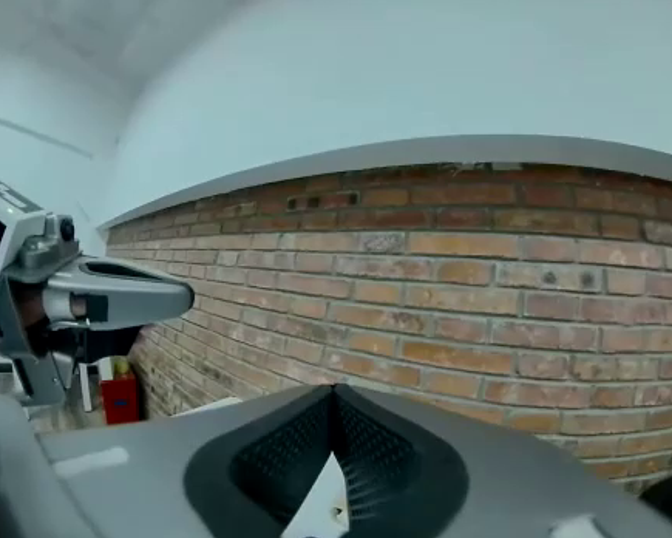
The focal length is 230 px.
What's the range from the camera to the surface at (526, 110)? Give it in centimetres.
29.6 cm.
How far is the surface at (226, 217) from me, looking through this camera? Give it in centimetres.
80.7 cm.
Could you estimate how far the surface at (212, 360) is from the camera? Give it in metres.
0.744 m.
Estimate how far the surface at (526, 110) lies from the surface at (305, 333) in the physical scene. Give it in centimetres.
67.7 cm.
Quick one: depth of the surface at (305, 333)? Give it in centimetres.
59.1 cm.
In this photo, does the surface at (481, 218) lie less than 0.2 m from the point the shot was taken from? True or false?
False.
